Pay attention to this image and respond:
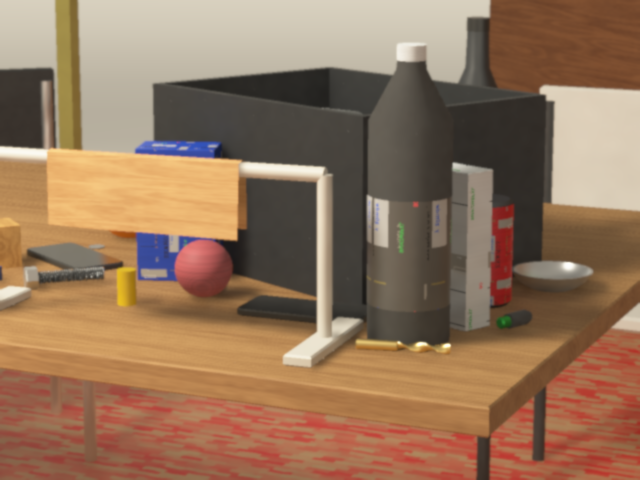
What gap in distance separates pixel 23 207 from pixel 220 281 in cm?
65.3

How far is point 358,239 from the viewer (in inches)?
75.89

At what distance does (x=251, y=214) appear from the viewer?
2.07 metres

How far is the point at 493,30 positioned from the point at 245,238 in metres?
5.07

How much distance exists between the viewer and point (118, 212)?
1825 millimetres

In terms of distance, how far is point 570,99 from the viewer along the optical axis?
3712 millimetres

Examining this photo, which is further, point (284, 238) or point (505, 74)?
point (505, 74)

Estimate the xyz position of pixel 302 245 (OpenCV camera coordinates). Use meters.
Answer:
(-0.020, 0.006, 2.005)

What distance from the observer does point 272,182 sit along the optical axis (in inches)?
79.98

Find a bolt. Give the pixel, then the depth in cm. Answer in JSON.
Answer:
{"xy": [59, 276], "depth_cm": 203.9}

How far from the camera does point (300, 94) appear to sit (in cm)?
234.1

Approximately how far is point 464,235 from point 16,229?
61.5cm

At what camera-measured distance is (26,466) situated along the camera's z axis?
3.85 metres

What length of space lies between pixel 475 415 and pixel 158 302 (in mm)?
511

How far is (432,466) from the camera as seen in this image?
3859 millimetres

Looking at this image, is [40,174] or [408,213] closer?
[408,213]

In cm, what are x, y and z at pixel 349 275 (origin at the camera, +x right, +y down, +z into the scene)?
(3.3, 4.0, 194.8)

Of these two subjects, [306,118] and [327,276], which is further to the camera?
[306,118]
